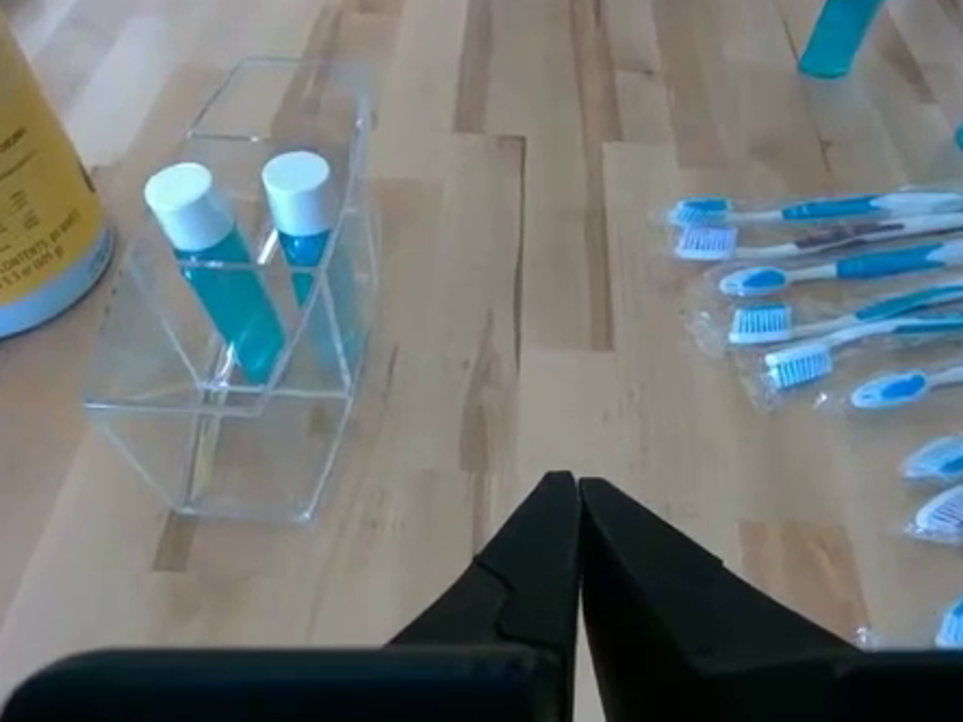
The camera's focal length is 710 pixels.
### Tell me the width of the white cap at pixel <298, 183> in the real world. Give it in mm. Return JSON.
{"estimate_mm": 21}

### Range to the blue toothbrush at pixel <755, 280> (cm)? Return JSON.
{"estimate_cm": 33.5}

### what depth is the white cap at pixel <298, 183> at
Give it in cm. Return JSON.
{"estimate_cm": 23.6}

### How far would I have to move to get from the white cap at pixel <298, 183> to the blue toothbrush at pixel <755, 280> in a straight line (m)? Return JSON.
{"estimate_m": 0.214}

